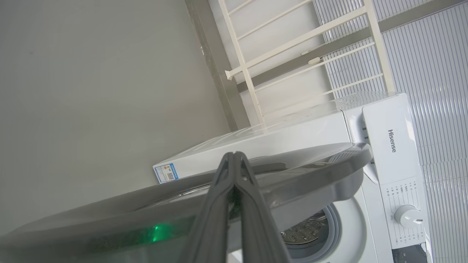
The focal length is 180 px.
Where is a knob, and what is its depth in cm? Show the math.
Position in the image: (407, 215)
Opposite edges: (397, 208), (419, 224)
Span in the image = sqrt((419 - 397)^2 + (224 - 208)^2) = 27 px
Physical span ≈ 5.3 cm
Distance = focal length * physical span / span in the image = 180 * 5.3 / 27 = 35.3 cm
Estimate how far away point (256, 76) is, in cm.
101.7
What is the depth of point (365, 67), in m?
0.778
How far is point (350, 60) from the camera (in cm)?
79.5
